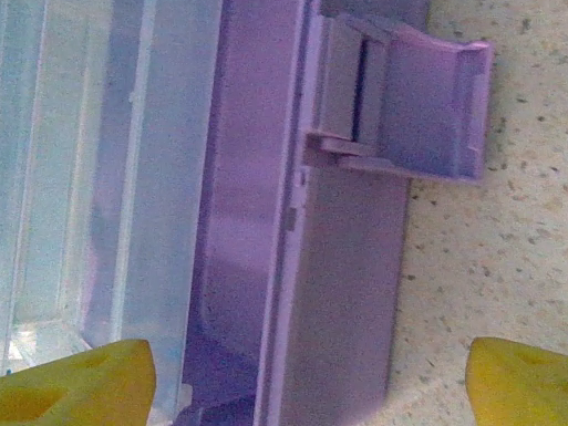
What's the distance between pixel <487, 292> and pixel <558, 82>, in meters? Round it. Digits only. 0.07
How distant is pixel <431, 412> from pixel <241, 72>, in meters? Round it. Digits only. 0.21
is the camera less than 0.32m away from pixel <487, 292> Yes.
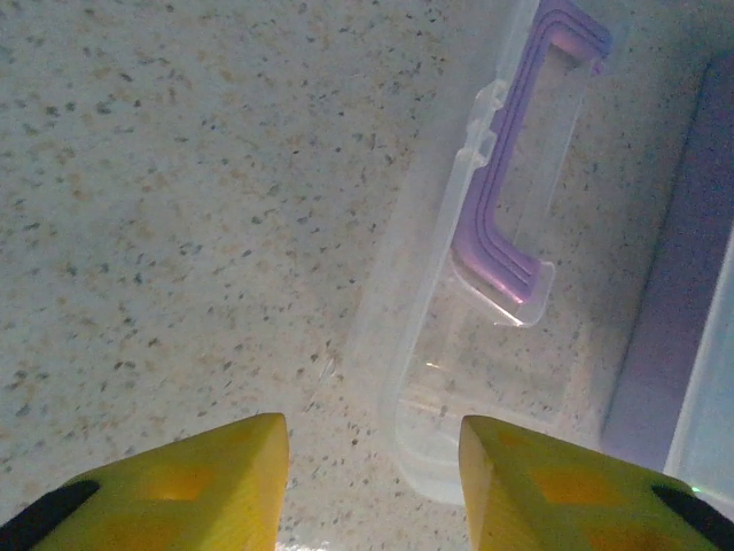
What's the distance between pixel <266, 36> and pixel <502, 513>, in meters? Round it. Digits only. 0.15
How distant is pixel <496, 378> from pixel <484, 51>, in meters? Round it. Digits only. 0.14
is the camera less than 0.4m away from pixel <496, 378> Yes.
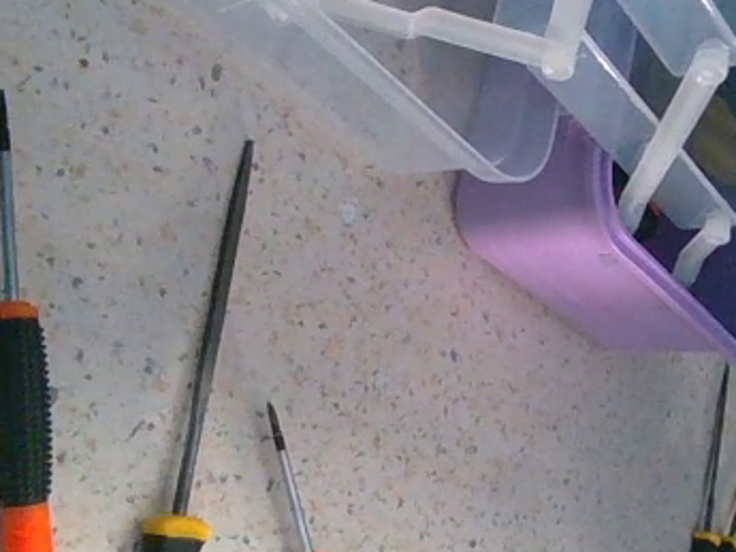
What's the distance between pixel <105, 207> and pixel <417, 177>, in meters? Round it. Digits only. 0.13
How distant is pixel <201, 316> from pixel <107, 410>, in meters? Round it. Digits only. 0.04
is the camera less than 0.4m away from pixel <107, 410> Yes.
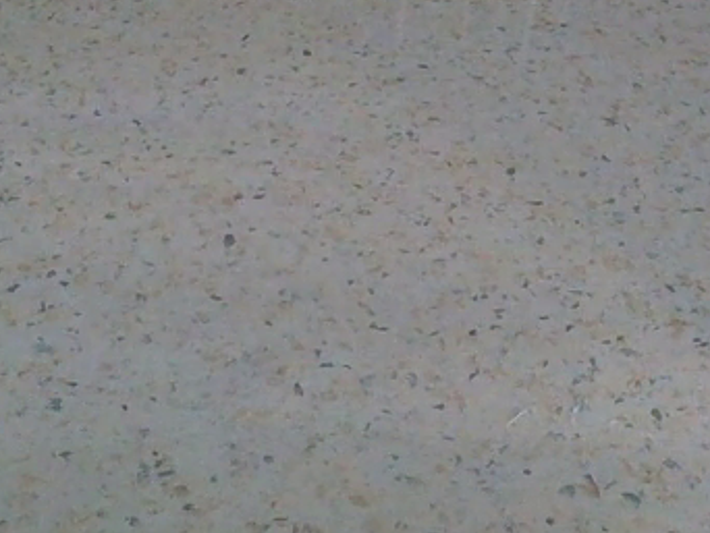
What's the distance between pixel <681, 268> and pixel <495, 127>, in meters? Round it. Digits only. 0.08
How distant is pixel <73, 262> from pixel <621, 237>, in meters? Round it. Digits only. 0.16
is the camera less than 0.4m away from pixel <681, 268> Yes.
